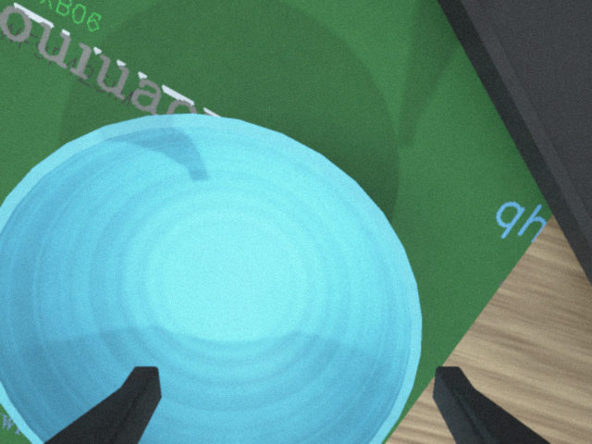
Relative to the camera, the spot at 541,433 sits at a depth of 0.16 meters.
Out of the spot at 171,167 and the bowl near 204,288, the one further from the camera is the bowl near 204,288.
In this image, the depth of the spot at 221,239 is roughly 0.13 meters.
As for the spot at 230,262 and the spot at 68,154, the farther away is the spot at 230,262.
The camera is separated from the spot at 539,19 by 0.12 meters.
